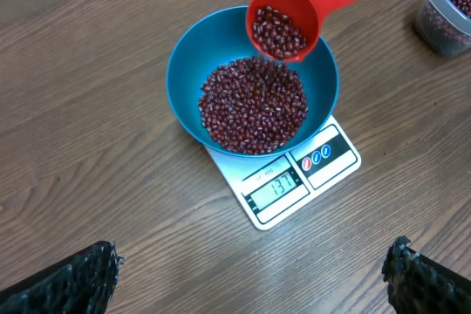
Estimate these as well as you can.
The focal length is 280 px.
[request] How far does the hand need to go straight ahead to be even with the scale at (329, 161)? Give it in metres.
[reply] 0.23
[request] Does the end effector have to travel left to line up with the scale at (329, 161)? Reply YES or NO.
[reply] NO
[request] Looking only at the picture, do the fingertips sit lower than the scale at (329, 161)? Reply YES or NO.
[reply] YES
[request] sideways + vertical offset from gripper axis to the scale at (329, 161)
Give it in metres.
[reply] right 0.09, down 0.08
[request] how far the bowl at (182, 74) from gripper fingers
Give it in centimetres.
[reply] 25
